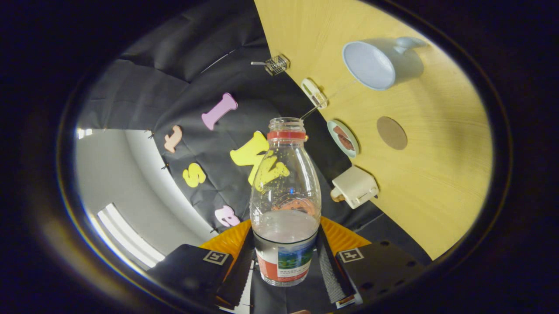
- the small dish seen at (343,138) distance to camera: 54.0 cm
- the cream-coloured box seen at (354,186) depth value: 52.6 cm
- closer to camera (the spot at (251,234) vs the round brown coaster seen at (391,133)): The spot at (251,234)
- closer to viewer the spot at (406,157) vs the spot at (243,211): The spot at (406,157)
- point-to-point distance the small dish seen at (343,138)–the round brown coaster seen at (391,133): 29.7 cm
